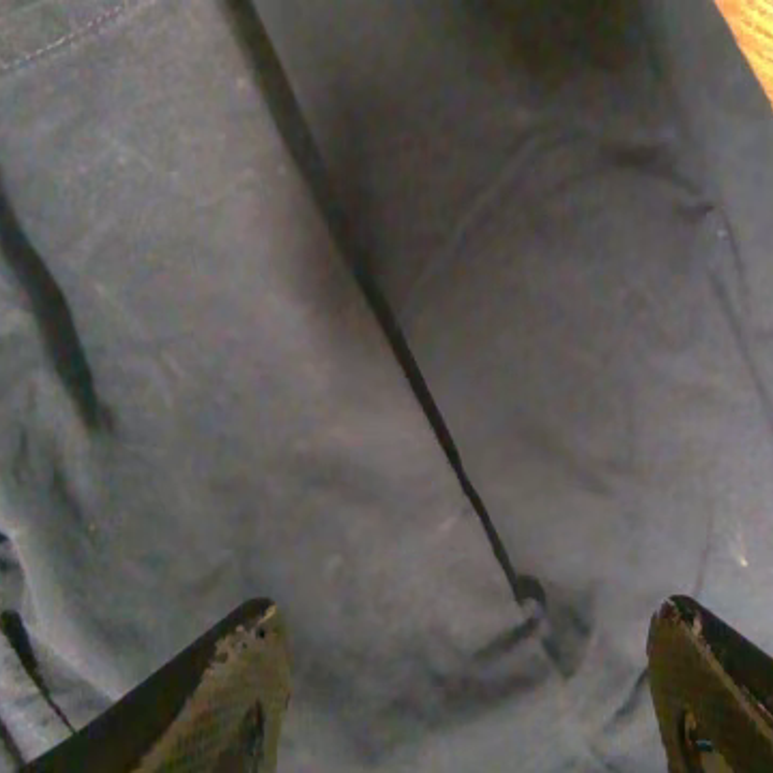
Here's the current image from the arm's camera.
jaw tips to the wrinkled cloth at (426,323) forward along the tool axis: 12.2 centimeters
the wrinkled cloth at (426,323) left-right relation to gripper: left
